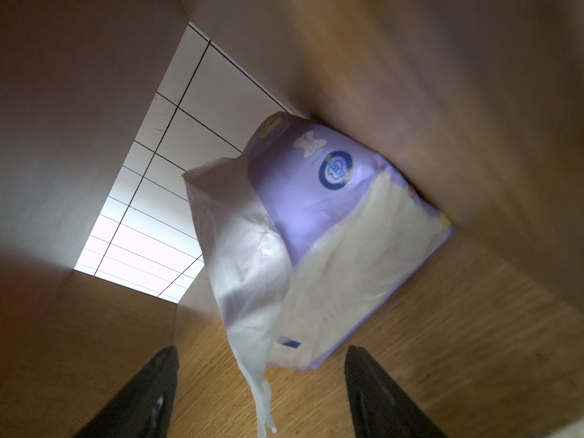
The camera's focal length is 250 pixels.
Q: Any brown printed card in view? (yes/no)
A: No.
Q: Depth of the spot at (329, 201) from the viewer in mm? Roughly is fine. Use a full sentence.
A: The spot at (329, 201) is at a depth of 118 mm.
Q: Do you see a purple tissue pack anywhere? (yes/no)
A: Yes.
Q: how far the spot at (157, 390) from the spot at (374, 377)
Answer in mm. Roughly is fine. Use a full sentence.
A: The distance separating the spot at (157, 390) and the spot at (374, 377) is roughly 68 mm.
